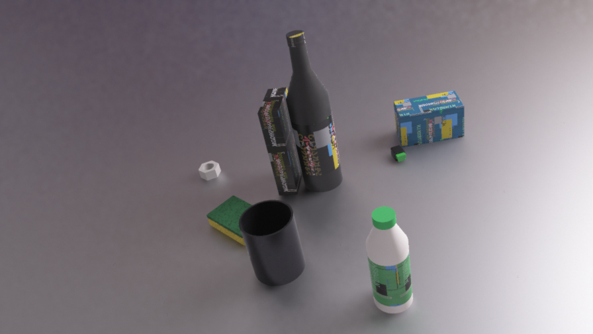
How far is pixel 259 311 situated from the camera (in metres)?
0.757

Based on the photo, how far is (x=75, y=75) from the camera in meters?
1.739

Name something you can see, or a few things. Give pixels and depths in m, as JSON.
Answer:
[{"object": "mug", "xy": [274, 249], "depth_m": 0.746}, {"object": "box", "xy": [429, 118], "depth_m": 0.994}, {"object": "bottle", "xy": [389, 262], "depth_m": 0.651}]

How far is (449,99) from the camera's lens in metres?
1.008

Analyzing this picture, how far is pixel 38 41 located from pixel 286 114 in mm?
1721

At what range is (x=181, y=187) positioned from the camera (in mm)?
1062

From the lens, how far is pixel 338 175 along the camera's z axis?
95.8 centimetres

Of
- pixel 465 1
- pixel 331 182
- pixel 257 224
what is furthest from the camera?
pixel 465 1

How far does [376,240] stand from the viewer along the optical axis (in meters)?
0.647

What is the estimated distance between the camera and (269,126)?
0.884 metres

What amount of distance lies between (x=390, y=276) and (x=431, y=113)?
0.430 metres

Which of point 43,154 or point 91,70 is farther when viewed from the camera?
point 91,70

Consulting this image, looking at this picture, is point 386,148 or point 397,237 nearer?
point 397,237

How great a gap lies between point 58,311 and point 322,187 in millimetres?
500

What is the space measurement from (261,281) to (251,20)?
4.228 feet

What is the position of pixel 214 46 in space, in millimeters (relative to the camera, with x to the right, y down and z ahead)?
(-281, -412, 1722)

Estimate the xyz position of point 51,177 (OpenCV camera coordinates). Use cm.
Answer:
(-58.2, 2.6, 119.8)

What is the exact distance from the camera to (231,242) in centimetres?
89.2
